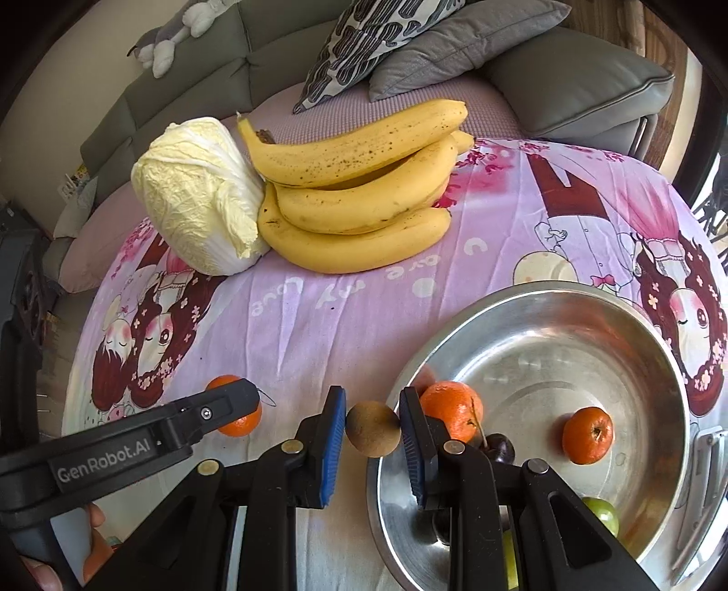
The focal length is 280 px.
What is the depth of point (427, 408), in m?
0.15
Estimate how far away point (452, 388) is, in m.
0.15
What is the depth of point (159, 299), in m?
0.30
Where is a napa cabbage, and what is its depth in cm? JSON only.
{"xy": [196, 196], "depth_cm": 16.4}
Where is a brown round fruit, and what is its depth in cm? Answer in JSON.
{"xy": [373, 428], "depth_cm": 11.0}
